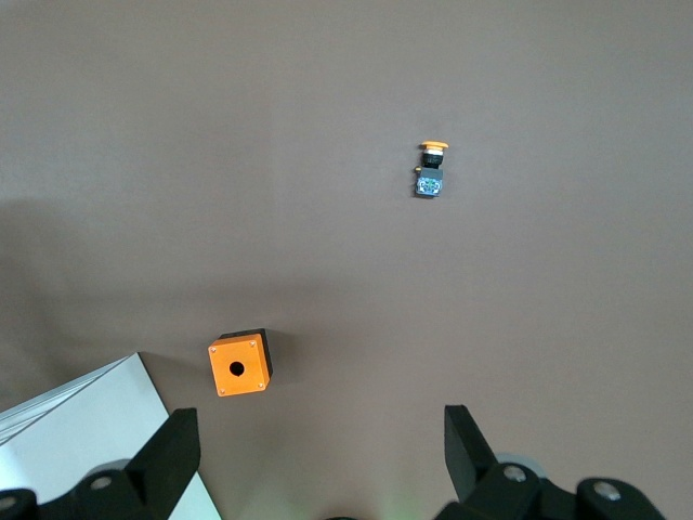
(1) Give me the range from the camera to the surface at <635, 127>.
Solution: around 61.4 centimetres
(2) Is the surface at <102, 347> in excess of 90 centimetres from the lens? (yes/no)
Solution: no
(3) Taking 100 centimetres as the threshold, is the surface at <293, 62> beyond it from the camera? (yes/no)
Solution: no
